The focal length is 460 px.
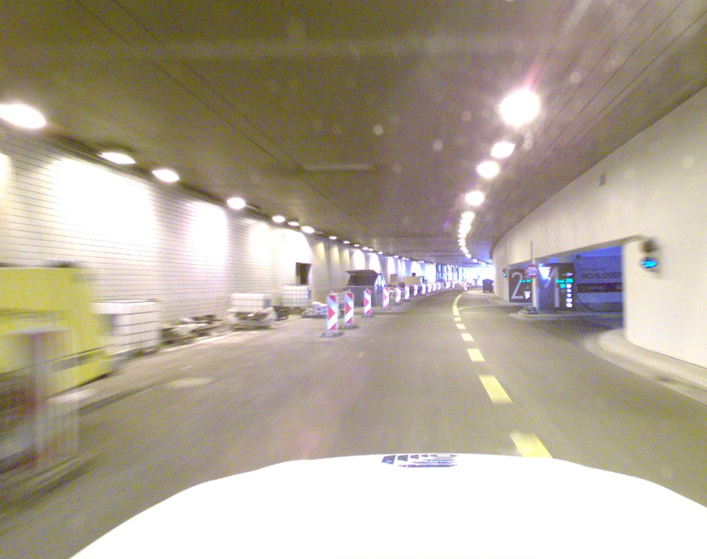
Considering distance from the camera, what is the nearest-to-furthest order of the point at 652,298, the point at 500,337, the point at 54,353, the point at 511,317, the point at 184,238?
the point at 54,353, the point at 652,298, the point at 500,337, the point at 184,238, the point at 511,317

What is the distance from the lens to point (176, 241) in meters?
14.3

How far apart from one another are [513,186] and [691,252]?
24.2 ft

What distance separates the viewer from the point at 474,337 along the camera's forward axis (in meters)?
12.1

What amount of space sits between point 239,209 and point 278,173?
5833 millimetres

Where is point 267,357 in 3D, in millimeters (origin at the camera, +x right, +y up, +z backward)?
(-1665, -1561, -9699)

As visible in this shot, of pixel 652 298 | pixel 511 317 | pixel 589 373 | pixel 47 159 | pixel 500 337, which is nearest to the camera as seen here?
pixel 589 373

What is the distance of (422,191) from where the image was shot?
1495 centimetres

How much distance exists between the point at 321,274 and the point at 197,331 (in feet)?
53.3

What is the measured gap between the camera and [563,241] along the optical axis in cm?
1438

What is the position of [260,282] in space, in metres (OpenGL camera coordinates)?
(-3.80, -0.11, -20.52)

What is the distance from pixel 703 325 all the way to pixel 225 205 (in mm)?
14927

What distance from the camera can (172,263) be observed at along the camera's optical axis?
46.1 ft

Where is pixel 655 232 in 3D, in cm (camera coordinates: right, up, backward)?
(579, 88, -817)

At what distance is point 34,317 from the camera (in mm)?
4741

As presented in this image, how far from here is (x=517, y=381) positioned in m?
6.67

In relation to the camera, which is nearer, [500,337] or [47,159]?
[47,159]

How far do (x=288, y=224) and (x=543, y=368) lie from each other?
18.4 metres

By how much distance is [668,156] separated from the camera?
24.9 ft

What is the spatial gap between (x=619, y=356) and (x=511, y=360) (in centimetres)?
227

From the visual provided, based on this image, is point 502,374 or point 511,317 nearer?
point 502,374

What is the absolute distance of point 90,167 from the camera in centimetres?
1106

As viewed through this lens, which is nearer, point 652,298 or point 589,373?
point 589,373
